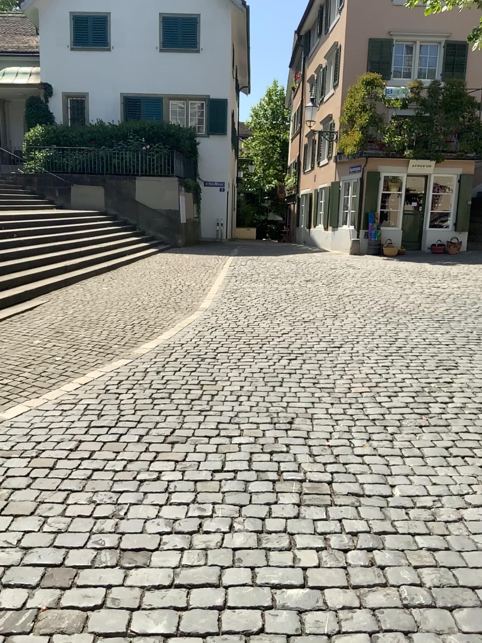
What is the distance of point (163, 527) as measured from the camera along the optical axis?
2686 millimetres

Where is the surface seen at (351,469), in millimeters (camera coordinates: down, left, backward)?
(913, -666, -3258)

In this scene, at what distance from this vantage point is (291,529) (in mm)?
2664

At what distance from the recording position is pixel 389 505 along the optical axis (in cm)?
289

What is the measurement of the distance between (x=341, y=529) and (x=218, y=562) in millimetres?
652

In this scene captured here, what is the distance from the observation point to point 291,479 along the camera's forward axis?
3152 millimetres

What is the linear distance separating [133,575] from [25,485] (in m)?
1.10

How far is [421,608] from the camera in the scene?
2.15 m

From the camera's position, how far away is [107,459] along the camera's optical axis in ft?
11.0

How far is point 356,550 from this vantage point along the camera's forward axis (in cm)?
251

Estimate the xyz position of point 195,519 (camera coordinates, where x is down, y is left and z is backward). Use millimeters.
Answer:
(1030, 238, -2756)

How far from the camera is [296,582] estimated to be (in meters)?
2.29

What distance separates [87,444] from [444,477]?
2.25 metres

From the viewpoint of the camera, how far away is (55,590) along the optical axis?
224 centimetres

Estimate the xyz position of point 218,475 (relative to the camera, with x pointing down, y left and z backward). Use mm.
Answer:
(925, 141, -3197)
